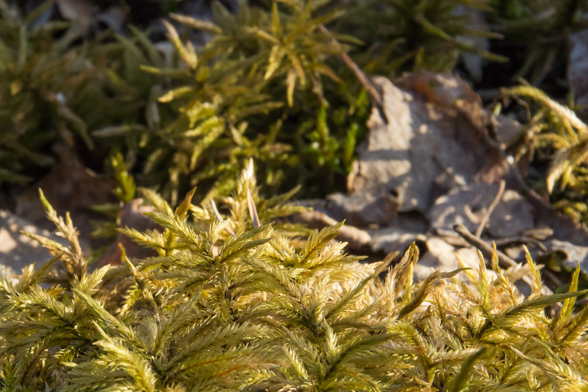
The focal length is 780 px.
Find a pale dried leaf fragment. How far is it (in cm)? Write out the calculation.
Position in the image: (417, 145)
Opposite edges: (359, 214), (467, 87)
Apparent span = sqrt((467 - 359)^2 + (214 - 87)^2) = 167 px
Real span: about 3.8 cm
Distance = focal length * real span / apparent span = 780 * 3.8 / 167 = 17.7 cm
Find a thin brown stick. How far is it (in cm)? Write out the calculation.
Position in the image: (357, 73)
Opposite edges: (322, 25), (387, 120)
Apparent span = sqrt((387 - 322)^2 + (120 - 25)^2) = 115 px
Real span: about 2.7 cm
Distance = focal length * real span / apparent span = 780 * 2.7 / 115 = 18.3 cm
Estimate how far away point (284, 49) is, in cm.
17.7
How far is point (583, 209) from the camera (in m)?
0.17
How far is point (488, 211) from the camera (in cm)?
16.5
